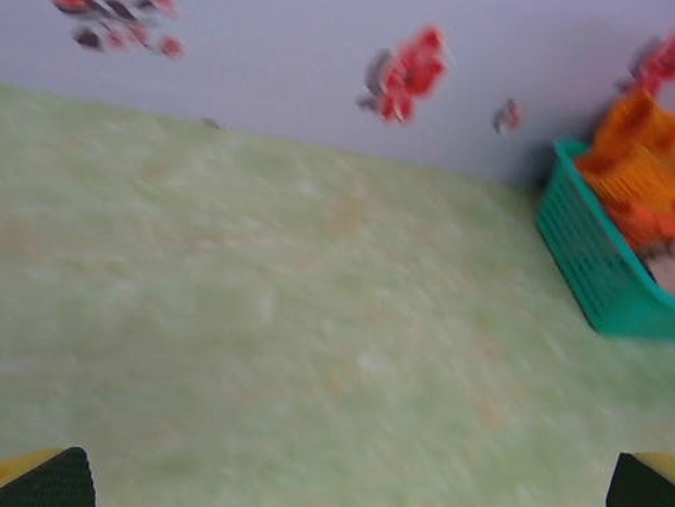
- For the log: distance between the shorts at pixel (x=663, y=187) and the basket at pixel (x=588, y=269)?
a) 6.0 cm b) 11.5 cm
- b
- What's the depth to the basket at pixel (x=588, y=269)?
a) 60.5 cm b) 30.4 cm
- a
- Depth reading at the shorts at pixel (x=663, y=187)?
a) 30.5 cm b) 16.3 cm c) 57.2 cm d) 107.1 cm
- c
